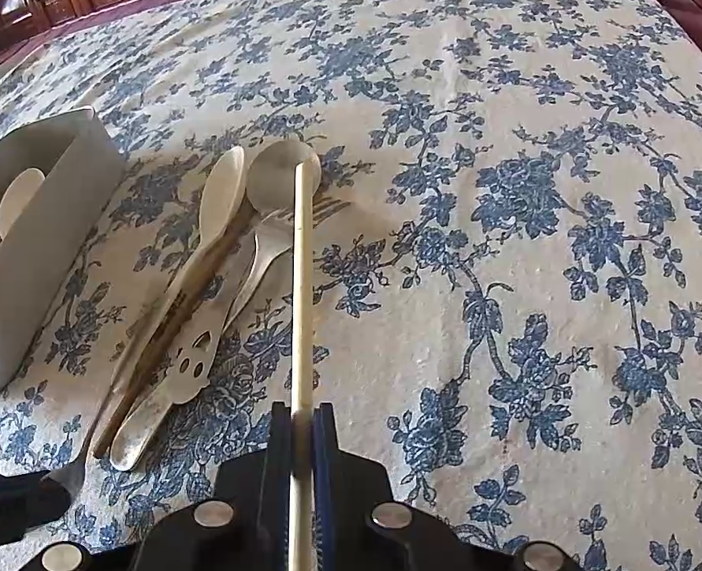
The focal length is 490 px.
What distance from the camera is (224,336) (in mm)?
221

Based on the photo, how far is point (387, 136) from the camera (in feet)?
0.973

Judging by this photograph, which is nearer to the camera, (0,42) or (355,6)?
(355,6)

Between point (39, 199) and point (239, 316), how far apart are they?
0.148m

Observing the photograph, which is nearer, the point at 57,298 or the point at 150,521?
the point at 150,521

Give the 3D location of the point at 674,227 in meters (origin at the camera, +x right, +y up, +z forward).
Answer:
(0.174, 0.032, 0.217)

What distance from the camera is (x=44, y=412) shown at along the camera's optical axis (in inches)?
8.20

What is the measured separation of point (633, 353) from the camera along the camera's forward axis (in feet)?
0.595

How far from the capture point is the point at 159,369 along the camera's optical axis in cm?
21.6

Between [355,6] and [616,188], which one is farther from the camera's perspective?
[355,6]

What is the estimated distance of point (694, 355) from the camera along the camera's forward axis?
174mm

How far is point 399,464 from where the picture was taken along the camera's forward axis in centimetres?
17.2

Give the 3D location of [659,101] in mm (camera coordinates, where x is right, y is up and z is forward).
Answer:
(229, 134, 284)

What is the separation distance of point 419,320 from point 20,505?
179 mm

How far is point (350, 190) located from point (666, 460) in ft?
0.686

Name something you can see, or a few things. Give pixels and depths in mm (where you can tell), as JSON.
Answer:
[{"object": "blue-flowered tablecloth", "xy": [581, 178], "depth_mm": 248}, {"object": "pale wooden chopstick", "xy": [299, 312]}]

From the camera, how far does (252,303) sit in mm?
231

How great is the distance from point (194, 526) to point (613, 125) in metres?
0.319
